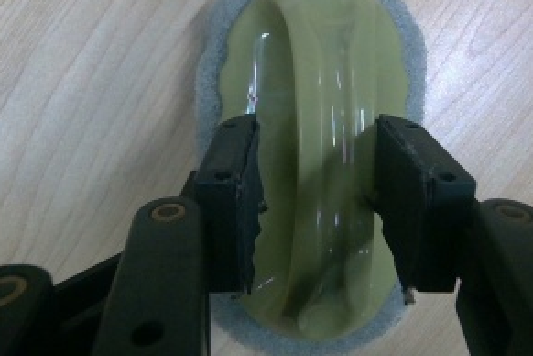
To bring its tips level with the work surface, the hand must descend 44 mm.
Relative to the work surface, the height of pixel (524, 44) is 0 mm.
